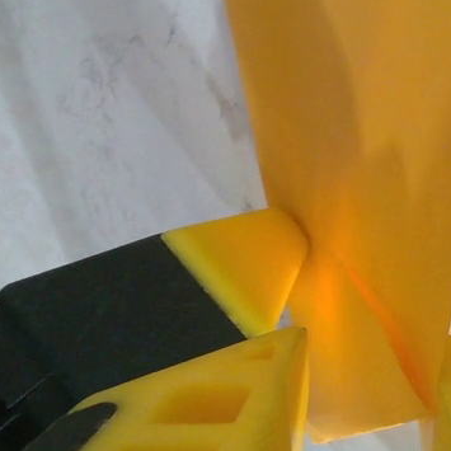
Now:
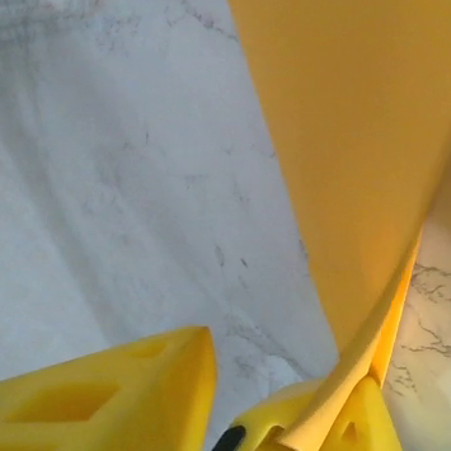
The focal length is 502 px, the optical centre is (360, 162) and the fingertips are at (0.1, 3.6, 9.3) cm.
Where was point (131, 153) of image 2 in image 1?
[139, 50]
